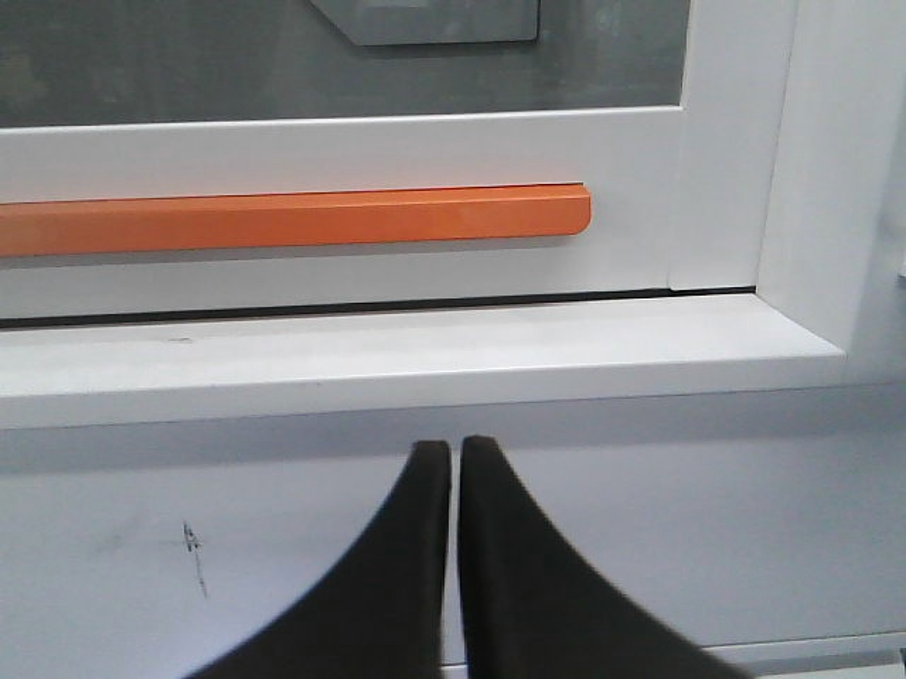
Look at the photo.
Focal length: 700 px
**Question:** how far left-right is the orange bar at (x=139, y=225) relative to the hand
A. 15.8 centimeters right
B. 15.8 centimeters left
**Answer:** B.

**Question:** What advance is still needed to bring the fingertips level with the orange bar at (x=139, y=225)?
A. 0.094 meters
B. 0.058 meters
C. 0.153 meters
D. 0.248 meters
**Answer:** D.

